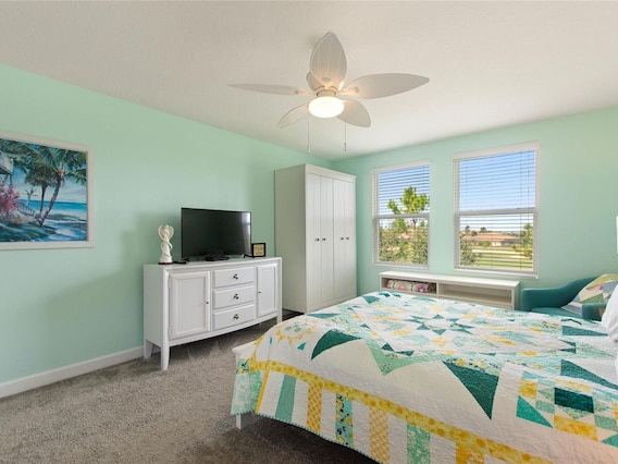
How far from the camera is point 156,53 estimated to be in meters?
2.07

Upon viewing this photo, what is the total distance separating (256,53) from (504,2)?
1.47 m

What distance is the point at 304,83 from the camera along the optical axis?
2449 mm

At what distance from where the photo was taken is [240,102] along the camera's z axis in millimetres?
2871

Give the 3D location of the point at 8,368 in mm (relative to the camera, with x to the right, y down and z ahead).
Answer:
(-2233, 1013, 2227)

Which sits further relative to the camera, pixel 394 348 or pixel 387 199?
pixel 387 199

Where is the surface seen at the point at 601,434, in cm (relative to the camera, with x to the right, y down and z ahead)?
(92, 64, 97)

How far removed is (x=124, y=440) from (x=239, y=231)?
2.19 meters

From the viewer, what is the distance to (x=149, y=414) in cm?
200

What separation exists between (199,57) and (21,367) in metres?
2.67

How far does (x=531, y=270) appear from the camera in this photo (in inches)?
139

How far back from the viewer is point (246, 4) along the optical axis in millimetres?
1637

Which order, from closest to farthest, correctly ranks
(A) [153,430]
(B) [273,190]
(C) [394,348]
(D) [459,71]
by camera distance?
1. (C) [394,348]
2. (A) [153,430]
3. (D) [459,71]
4. (B) [273,190]

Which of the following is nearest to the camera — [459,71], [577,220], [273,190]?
[459,71]

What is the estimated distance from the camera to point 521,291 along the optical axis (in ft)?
10.7

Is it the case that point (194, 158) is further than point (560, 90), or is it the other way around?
point (194, 158)

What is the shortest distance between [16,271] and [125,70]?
5.66 feet

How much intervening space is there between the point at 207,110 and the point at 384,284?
3.15m

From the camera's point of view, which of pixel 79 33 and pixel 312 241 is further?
pixel 312 241

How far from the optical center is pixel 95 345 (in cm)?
265

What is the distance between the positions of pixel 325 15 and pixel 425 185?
307 centimetres

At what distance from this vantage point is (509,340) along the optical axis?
5.37 feet

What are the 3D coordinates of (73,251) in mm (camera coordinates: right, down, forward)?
(-1990, 160, 2540)
